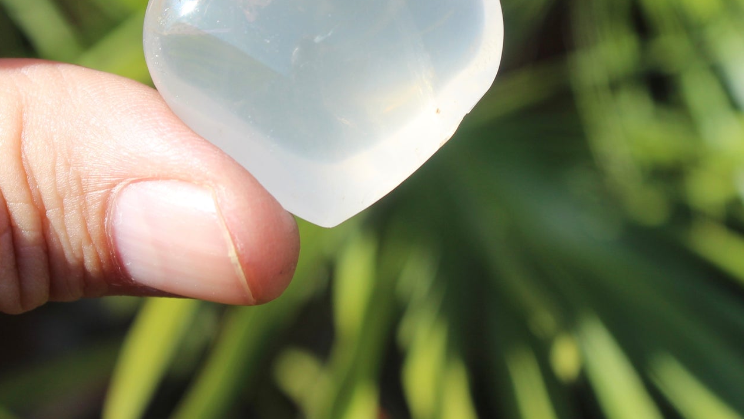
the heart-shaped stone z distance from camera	4.5 inches
